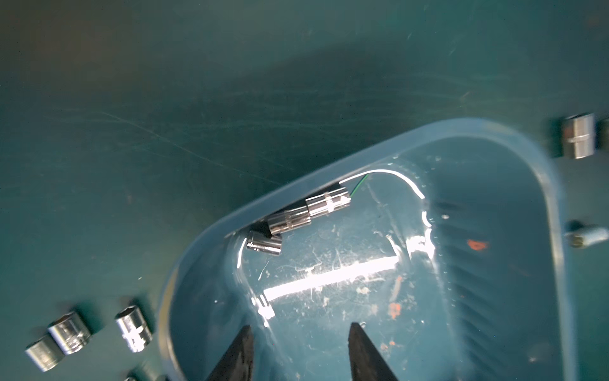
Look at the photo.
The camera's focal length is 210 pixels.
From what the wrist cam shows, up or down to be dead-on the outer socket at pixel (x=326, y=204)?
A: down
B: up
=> B
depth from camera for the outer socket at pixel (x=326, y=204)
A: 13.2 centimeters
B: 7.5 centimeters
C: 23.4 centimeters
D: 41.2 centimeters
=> A
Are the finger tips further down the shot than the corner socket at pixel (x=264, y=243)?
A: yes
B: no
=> A
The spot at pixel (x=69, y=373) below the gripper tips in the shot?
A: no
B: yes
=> B
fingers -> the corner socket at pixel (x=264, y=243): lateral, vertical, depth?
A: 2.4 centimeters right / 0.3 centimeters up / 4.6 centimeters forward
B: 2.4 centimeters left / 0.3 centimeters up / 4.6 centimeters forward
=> B
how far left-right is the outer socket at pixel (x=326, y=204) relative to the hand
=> 1.5 centimeters right
